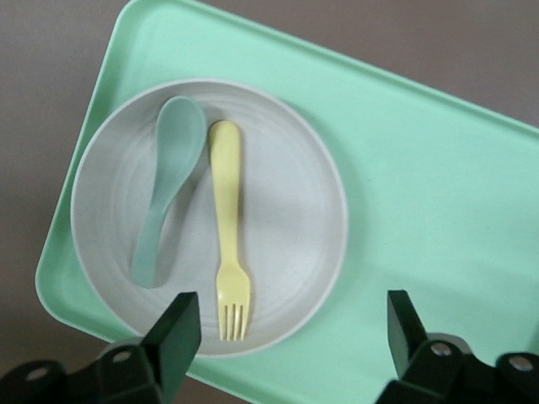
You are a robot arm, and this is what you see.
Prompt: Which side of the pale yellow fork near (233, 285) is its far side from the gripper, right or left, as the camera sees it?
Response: left

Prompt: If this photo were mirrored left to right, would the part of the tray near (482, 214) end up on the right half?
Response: no

